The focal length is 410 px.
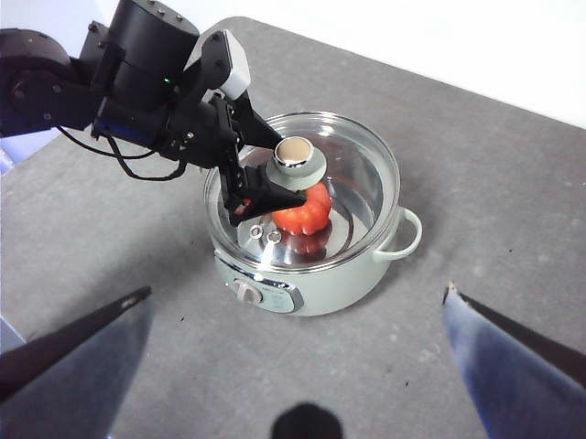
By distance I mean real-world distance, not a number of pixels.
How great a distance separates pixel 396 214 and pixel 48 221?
0.561 m

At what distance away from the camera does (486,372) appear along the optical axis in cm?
10.7

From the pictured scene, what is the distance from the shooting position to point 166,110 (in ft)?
1.153

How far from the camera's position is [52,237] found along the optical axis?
25.95 inches

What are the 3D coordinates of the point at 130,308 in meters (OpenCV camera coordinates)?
(-0.045, 0.024, 0.110)

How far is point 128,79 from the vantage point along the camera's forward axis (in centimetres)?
32.0

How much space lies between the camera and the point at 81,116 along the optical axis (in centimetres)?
32.5

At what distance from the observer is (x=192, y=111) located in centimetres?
35.7

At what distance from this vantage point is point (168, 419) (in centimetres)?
48.9

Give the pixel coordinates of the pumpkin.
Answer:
[302,210]

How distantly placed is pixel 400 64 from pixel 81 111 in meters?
0.667

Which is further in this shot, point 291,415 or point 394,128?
point 394,128

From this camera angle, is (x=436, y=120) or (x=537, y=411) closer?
(x=537, y=411)

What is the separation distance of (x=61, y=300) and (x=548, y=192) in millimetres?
728

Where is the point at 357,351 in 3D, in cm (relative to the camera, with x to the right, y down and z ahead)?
(7.1, 16.6, 51.4)

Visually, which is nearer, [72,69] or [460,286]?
[72,69]

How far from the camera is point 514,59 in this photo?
68.2 cm

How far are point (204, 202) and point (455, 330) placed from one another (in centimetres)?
41.9
